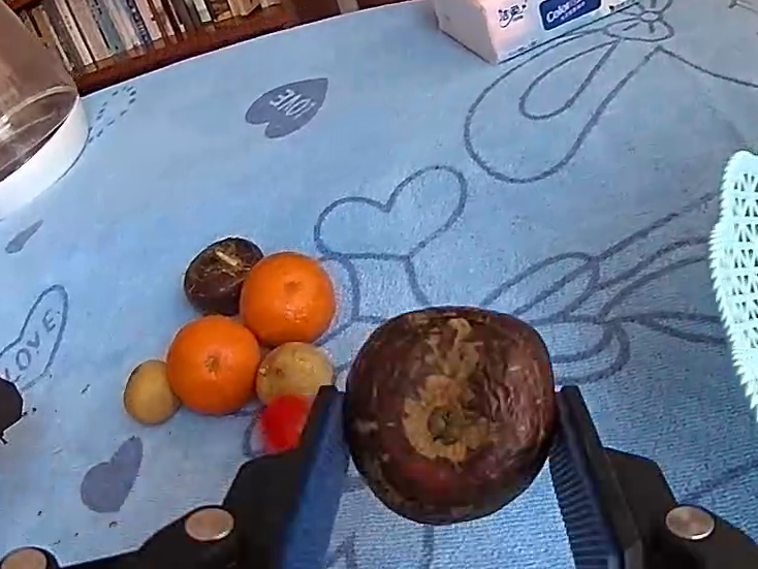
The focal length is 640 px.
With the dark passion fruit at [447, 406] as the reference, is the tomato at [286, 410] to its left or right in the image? left
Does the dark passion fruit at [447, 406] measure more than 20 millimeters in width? yes
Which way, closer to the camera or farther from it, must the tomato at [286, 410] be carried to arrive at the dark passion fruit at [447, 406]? closer
